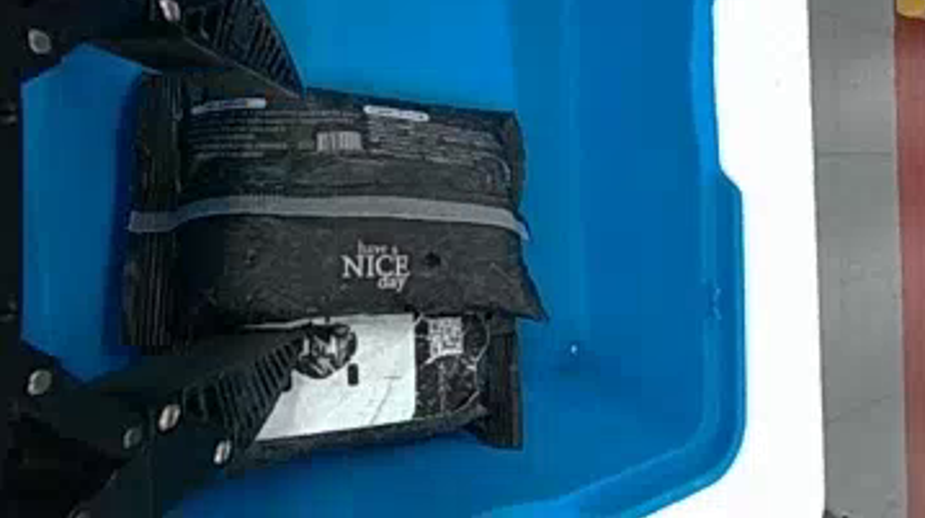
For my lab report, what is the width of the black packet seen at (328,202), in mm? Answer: 77 mm
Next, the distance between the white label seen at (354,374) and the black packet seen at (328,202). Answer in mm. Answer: 60 mm
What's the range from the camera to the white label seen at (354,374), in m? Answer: 0.19 m
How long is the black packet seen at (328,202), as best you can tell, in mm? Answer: 134 mm
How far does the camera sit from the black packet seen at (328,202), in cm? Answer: 18 cm
